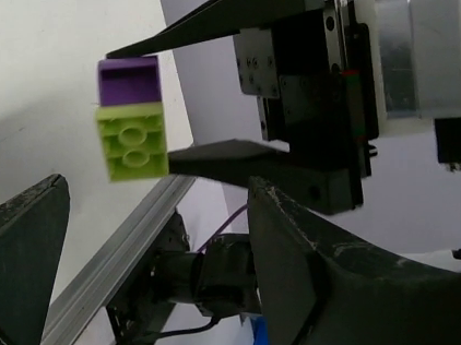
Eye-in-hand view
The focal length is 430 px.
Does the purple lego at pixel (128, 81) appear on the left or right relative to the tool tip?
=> Left, as far as I can tell.
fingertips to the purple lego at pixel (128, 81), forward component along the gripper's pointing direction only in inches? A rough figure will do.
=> The purple lego at pixel (128, 81): 3 inches.
